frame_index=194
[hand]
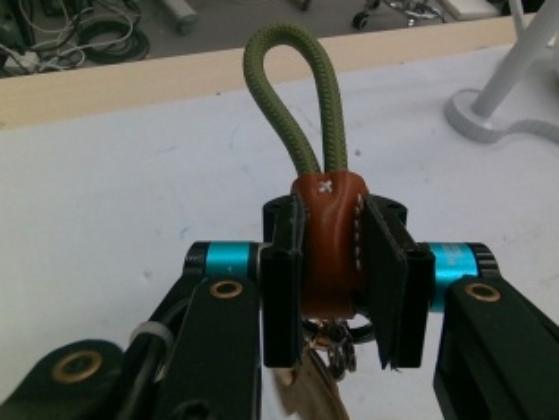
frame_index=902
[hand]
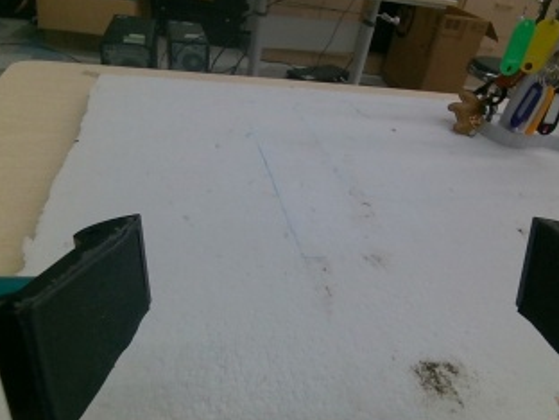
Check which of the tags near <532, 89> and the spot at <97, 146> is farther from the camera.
the tags near <532, 89>
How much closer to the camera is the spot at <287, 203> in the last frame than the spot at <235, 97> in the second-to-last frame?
6.3cm
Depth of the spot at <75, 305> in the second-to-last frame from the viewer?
roughly 20.7cm
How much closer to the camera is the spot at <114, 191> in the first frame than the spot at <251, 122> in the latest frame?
9.2cm
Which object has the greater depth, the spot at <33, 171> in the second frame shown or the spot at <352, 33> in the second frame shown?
the spot at <352, 33> in the second frame shown
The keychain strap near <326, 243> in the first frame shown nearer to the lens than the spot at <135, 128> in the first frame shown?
yes
